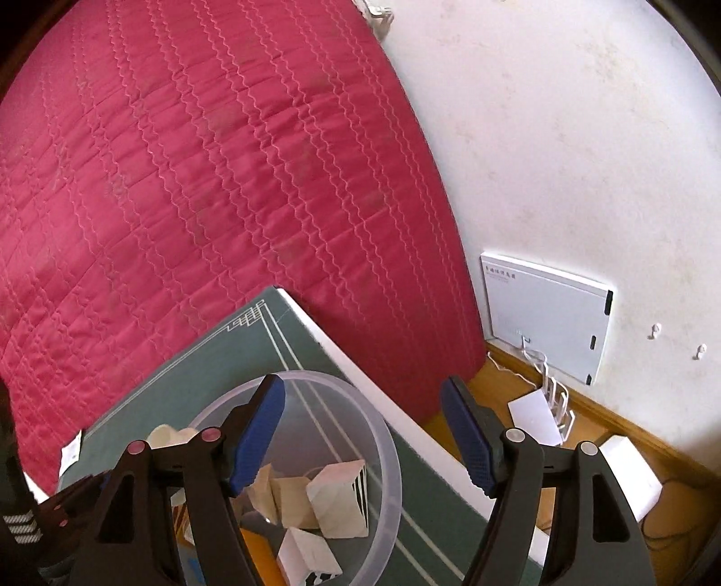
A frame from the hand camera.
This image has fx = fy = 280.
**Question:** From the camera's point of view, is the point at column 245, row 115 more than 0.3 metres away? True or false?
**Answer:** True

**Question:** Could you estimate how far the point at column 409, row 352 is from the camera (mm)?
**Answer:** 767 millimetres

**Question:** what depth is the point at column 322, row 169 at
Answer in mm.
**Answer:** 523 millimetres

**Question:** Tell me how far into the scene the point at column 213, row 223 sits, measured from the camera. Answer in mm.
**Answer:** 456 millimetres

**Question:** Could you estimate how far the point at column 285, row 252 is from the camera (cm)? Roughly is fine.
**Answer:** 54 centimetres

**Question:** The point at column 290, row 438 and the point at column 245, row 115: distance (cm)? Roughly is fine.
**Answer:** 55 centimetres

